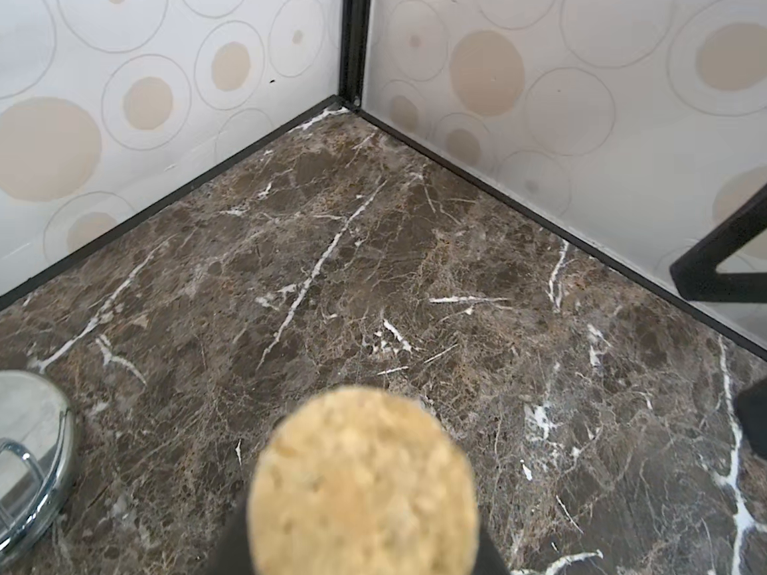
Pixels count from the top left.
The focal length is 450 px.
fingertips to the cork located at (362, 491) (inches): 1.4
